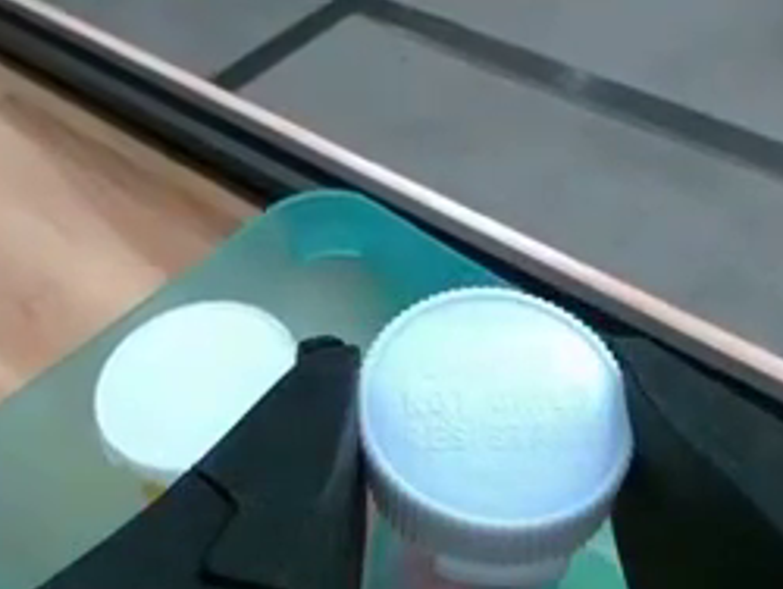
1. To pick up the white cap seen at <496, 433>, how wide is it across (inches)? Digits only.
0.9
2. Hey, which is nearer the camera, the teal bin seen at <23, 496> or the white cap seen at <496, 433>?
white cap
